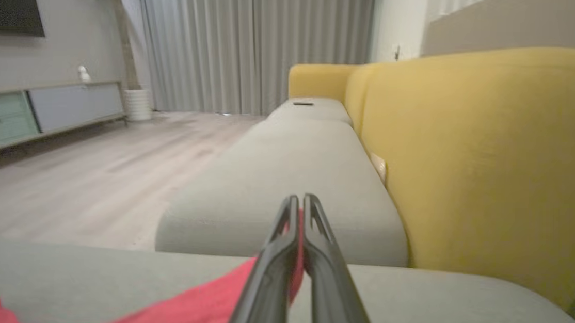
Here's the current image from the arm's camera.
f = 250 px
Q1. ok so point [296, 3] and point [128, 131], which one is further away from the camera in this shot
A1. Point [296, 3], by depth.

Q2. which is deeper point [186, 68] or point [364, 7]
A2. Point [186, 68], it's more distant.

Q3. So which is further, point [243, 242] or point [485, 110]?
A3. Point [243, 242], I'd say.

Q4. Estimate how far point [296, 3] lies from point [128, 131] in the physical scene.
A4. The distance is about 8.0 feet.

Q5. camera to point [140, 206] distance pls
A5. 4.1 feet.

